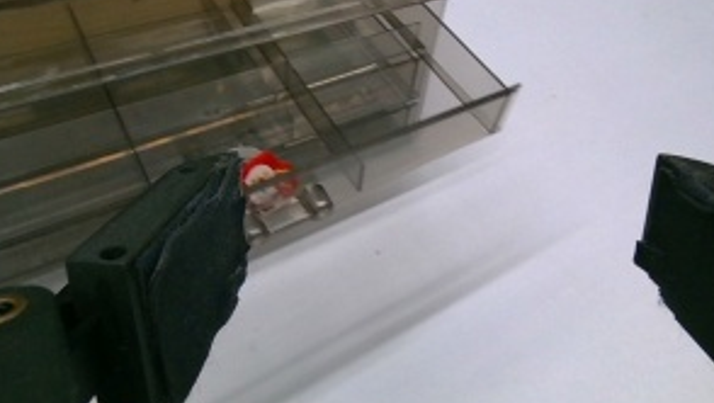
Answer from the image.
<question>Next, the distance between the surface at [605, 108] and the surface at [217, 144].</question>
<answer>About 27.5 centimetres.</answer>
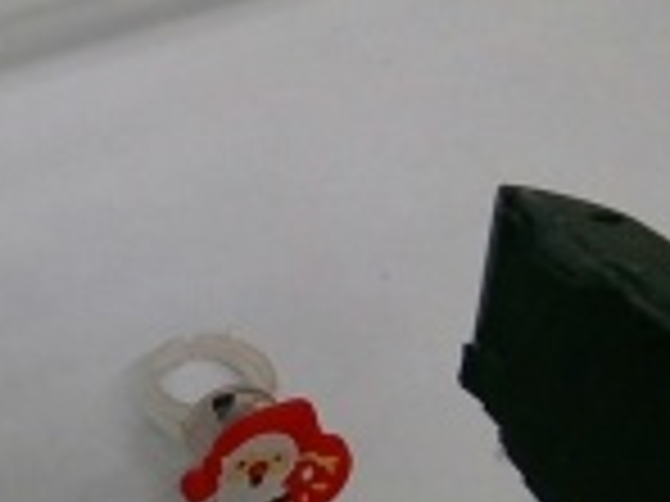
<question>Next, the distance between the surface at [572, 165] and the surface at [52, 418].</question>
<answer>About 11.6 centimetres.</answer>
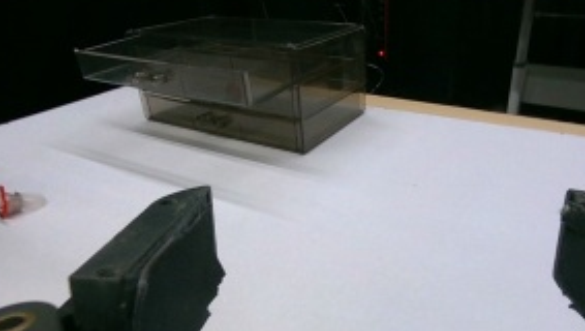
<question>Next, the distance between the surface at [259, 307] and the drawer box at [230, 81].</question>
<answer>About 19.2 centimetres.</answer>
